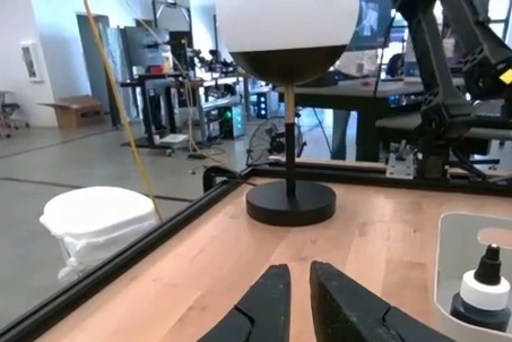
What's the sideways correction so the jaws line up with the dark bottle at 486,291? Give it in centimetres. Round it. 14 cm right
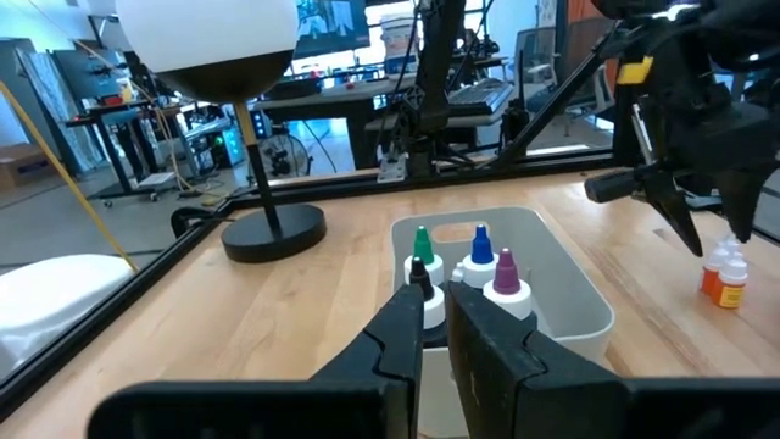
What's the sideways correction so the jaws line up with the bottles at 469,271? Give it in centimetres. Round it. 4 cm right
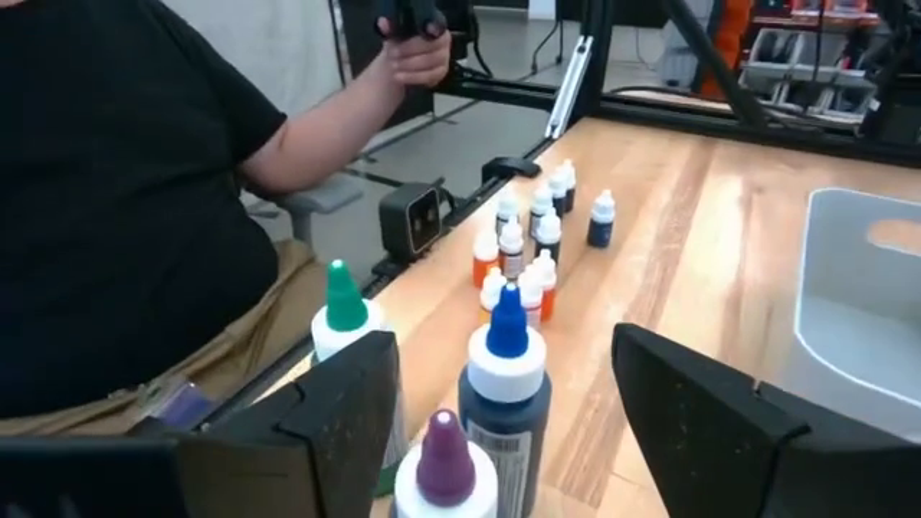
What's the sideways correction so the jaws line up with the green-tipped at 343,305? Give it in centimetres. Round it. 5 cm left
